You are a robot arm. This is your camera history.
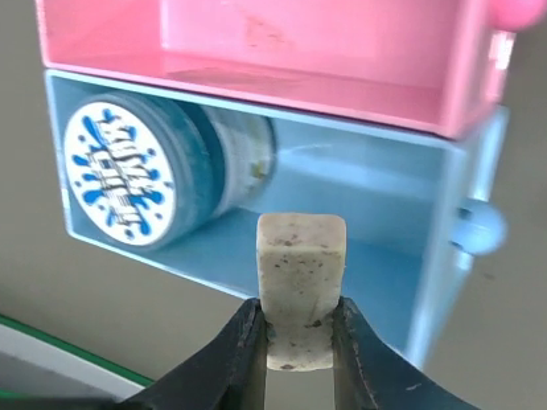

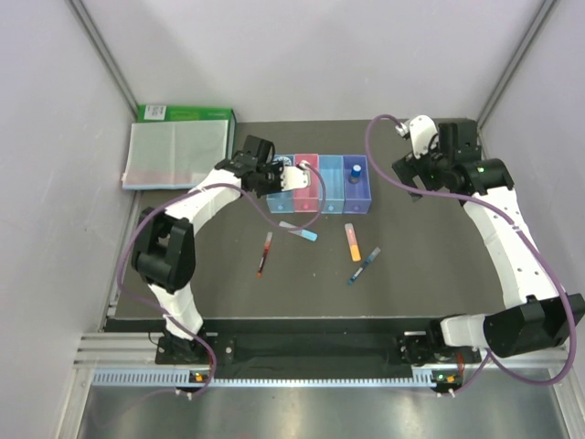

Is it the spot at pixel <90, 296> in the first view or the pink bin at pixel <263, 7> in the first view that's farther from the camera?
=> the spot at pixel <90, 296> in the first view
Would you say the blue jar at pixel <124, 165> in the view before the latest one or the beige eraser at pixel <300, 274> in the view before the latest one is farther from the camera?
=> the blue jar
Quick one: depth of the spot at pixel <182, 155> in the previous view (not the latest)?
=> 189 mm
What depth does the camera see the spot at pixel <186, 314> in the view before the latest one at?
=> 318 mm
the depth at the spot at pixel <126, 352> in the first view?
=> 360 mm
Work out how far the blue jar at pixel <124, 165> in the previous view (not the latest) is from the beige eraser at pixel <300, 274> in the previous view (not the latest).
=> 107 mm
